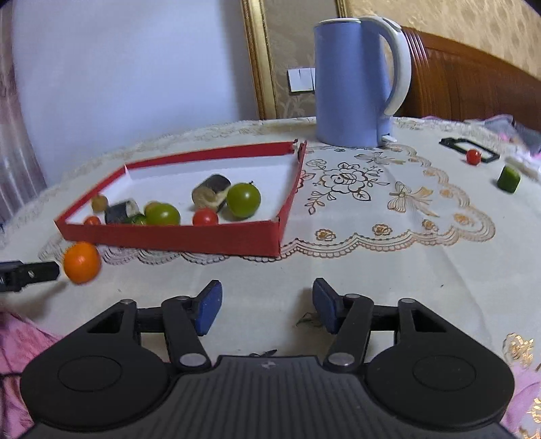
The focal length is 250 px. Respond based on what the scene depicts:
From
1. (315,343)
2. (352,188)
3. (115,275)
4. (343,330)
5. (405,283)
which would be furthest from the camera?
(352,188)

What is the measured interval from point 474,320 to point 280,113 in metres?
0.898

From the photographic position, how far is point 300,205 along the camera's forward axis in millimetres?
260

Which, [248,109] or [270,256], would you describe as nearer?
[270,256]

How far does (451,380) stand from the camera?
0.128 feet

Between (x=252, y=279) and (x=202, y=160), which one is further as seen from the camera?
(x=202, y=160)

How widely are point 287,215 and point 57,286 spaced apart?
253 millimetres

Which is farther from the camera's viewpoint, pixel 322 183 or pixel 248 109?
pixel 248 109

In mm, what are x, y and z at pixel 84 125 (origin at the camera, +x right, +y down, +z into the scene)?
(-843, -458, 876)

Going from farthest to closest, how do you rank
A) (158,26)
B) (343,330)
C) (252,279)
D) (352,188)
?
(158,26), (352,188), (252,279), (343,330)

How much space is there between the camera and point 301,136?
18.65 inches

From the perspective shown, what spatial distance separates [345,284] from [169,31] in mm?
1080

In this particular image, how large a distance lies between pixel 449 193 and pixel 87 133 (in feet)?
4.243

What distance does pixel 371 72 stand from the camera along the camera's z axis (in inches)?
12.60

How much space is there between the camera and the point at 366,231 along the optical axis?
8.23 inches

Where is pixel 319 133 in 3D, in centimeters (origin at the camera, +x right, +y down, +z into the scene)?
(9.5, -16.8, 44.0)

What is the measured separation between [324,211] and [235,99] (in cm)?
84.4

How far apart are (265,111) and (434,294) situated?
33.72 inches

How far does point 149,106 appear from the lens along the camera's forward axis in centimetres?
88.5

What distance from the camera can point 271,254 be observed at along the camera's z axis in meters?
0.197

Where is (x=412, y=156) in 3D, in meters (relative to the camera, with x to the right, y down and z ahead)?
(0.227, -0.106, 0.339)

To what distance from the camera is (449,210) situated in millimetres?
214

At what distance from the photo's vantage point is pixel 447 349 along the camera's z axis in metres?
0.050
